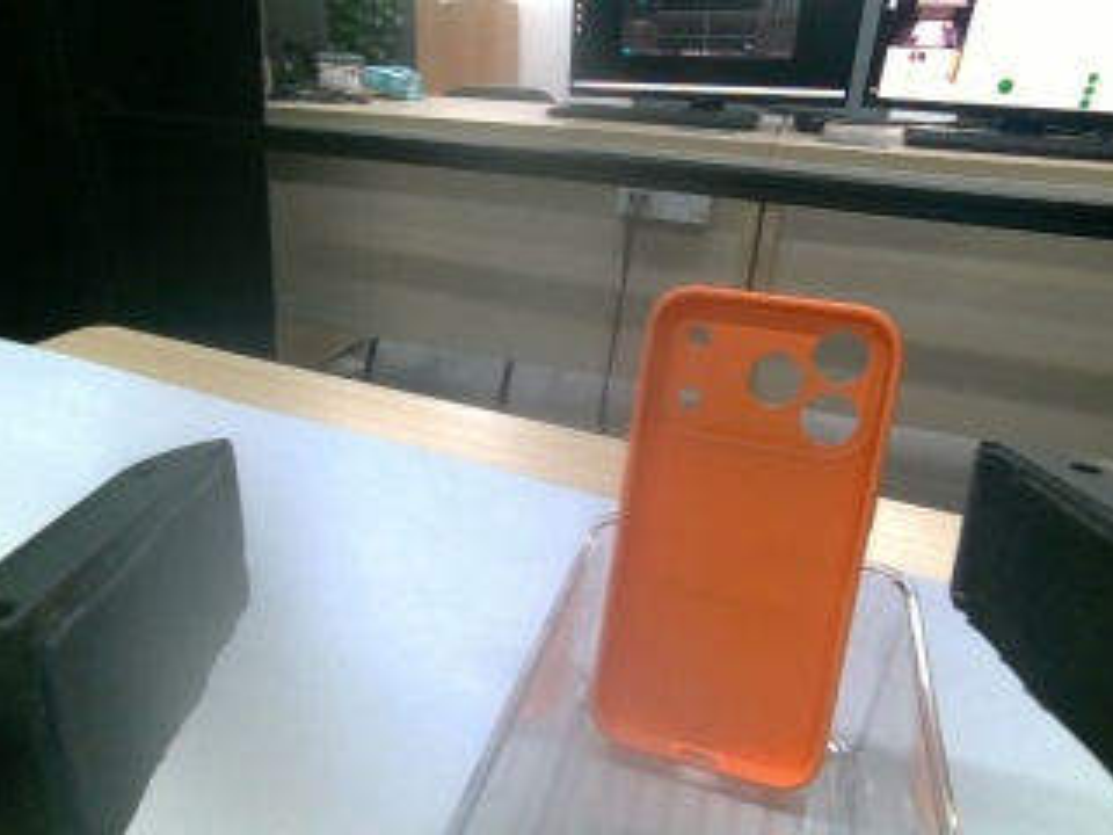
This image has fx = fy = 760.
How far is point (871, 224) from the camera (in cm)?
127.5
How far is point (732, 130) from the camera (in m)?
1.43
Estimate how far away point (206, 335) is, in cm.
146.8
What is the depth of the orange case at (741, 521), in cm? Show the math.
Actual size ≈ 15.4 cm
Edges: (696, 764), (784, 295)
Size in the image = √((784 − 696)² + (764 − 295)²) = 477 px
Distance = focal length × actual size ÷ size in the image = 760 × 15.4 ÷ 477 = 24.5 cm
